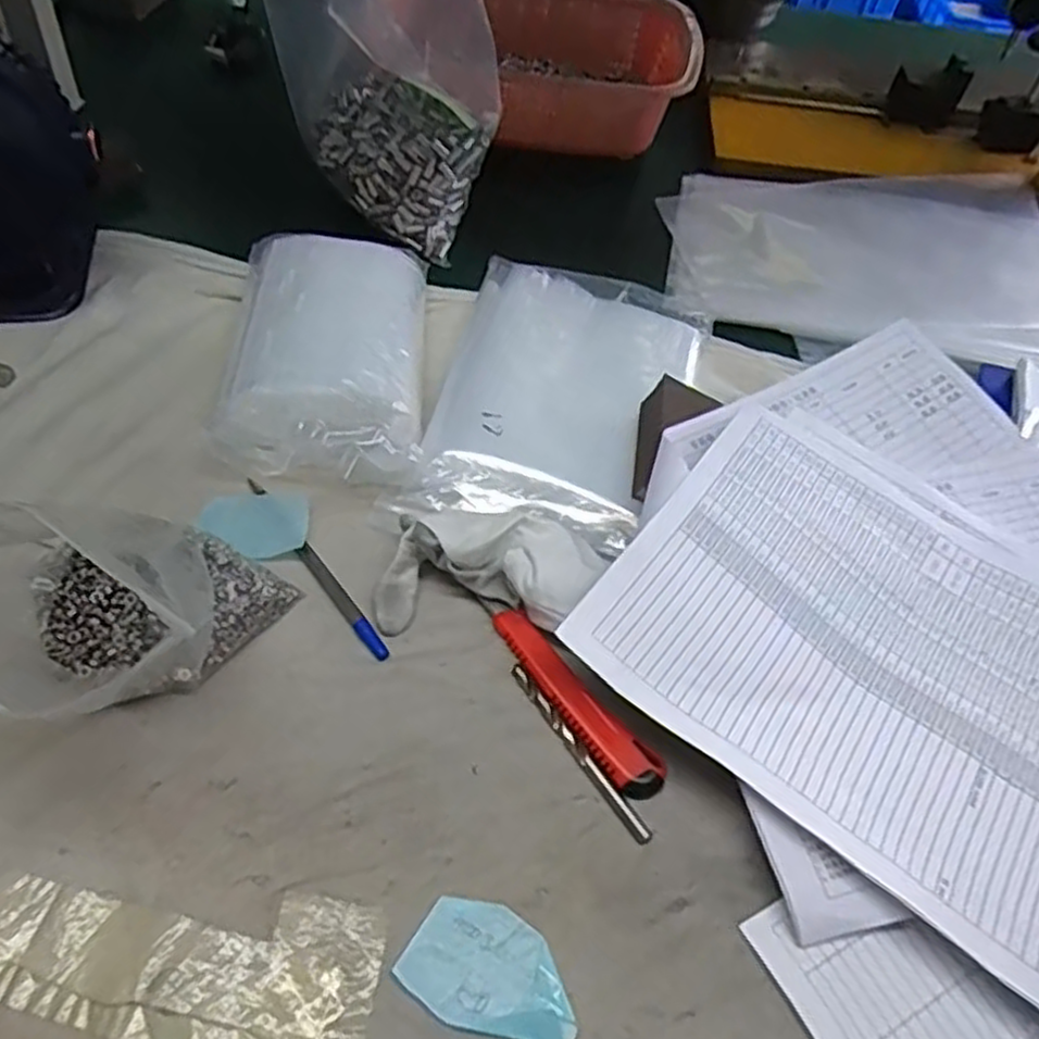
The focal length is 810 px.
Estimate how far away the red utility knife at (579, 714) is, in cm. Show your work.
Opposite edges: (492, 616), (658, 792)
True size across the line of sight ≈ 12.1 cm
Size in the image = √((658 − 492)² + (792 − 616)²) = 242 px
Distance = focal length × true size ÷ size in the image = 810 × 12.1 ÷ 242 = 40.5 cm
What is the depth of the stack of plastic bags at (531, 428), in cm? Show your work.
Opposite edges: (524, 265), (424, 520)
True size across the line of sight ≈ 17.6 cm
Size in the image = √((524 − 424)² + (520 − 265)²) = 274 px
Distance = focal length × true size ÷ size in the image = 810 × 17.6 ÷ 274 = 52.0 cm
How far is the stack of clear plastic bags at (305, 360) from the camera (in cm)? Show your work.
Opposite edges: (314, 234), (314, 476)
True size across the line of sight ≈ 15.4 cm
Size in the image = 476 − 234 = 242 px
Distance = focal length × true size ÷ size in the image = 810 × 15.4 ÷ 242 = 51.5 cm
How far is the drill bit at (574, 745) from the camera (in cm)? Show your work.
Opposite edges: (511, 671), (650, 842)
True size across the line of sight ≈ 10.6 cm
Size in the image = √((650 − 511)² + (842 − 671)²) = 220 px
Distance = focal length × true size ÷ size in the image = 810 × 10.6 ÷ 220 = 39.0 cm
